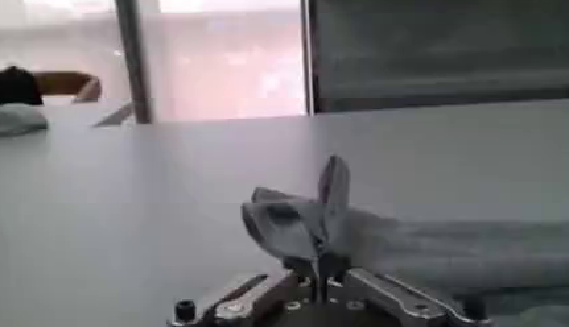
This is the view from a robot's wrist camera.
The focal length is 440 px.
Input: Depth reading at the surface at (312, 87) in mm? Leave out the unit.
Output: 1055
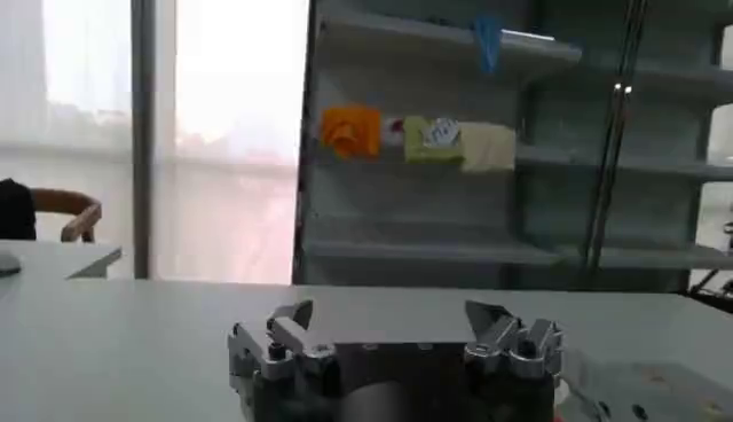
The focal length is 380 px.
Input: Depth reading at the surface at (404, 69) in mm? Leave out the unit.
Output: 1545
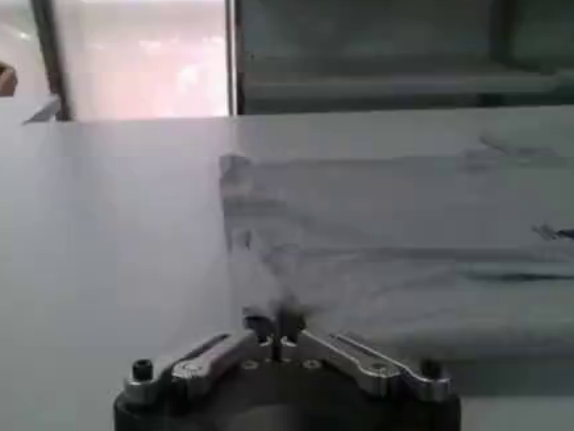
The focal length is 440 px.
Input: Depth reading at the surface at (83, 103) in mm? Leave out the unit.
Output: 1705
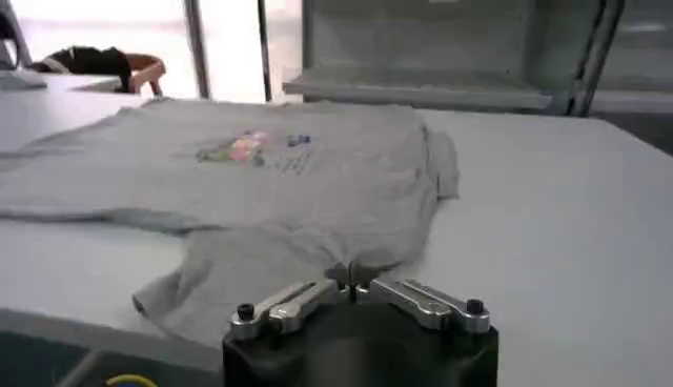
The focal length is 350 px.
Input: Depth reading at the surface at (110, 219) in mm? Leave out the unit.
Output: 329
